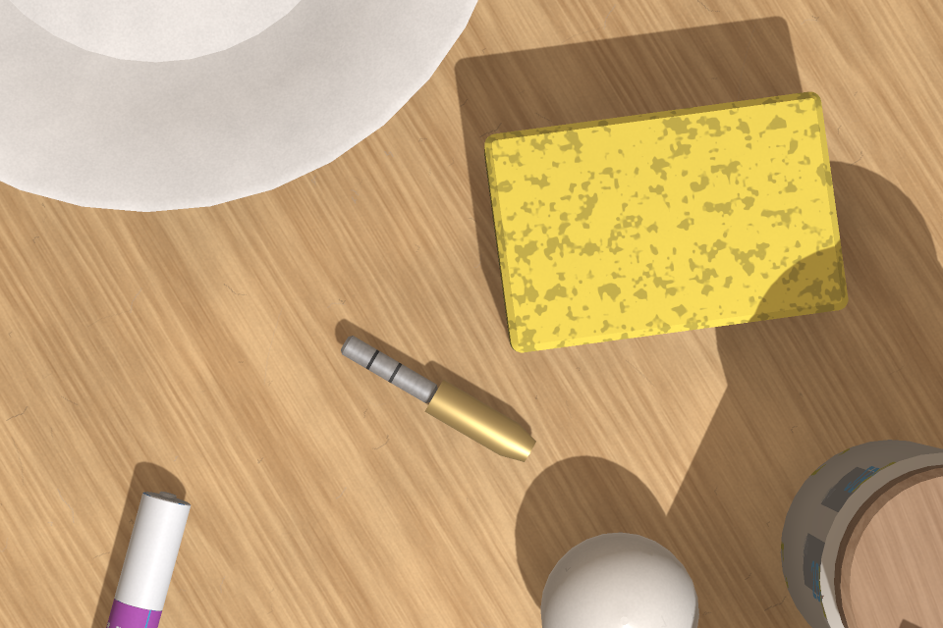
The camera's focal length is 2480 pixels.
- depth of the surface at (37, 155): 70.2cm
- range the surface at (814, 353) to the sponge at (665, 222): 6.7cm
- distance camera to the plug at (447, 403): 71.0cm
- distance from camera to the surface at (277, 100): 70.9cm
